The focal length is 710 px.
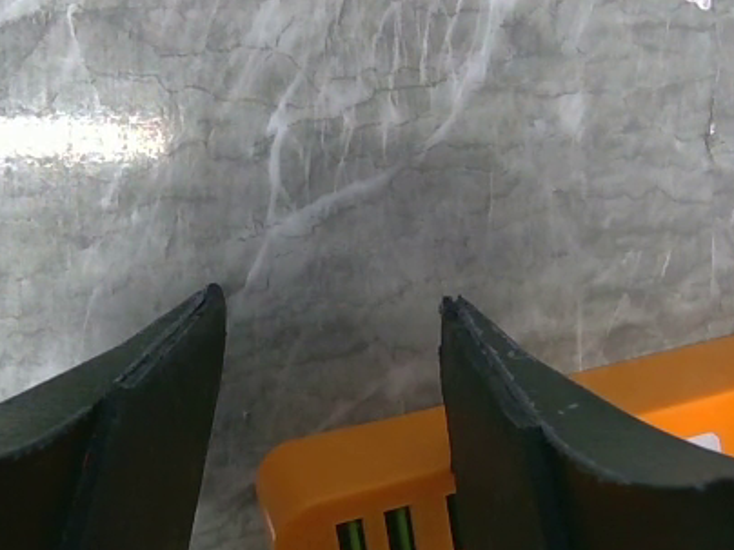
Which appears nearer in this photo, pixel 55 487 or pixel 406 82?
pixel 55 487

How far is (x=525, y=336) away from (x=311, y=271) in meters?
0.055

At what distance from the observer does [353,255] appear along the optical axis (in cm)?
16.0

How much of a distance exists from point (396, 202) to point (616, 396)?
0.212 feet

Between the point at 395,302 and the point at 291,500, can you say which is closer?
the point at 291,500

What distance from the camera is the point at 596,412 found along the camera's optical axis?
8.7 cm

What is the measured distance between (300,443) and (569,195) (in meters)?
0.086

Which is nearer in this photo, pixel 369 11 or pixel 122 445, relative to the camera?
pixel 122 445

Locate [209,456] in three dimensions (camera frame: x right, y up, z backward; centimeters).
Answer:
(-3.4, -4.0, -15.8)

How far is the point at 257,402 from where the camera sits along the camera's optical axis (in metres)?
0.159

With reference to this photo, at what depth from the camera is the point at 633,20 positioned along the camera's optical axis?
6.69 inches

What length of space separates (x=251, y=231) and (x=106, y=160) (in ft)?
0.110

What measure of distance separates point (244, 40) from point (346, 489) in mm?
94

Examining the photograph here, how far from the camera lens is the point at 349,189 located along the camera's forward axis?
0.158 meters

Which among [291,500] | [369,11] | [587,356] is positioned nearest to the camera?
[291,500]

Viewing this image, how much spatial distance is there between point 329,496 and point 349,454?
0.055 feet

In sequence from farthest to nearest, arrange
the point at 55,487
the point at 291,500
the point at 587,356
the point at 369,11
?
the point at 587,356, the point at 369,11, the point at 291,500, the point at 55,487

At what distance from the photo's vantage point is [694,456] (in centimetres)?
7.0

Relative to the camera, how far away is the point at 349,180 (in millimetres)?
158

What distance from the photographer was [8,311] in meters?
0.145

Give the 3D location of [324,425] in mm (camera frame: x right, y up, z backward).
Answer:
(-10, -34, -164)

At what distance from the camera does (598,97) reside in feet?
0.558

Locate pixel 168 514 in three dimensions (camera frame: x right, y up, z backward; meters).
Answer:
(-0.030, -0.036, -0.111)
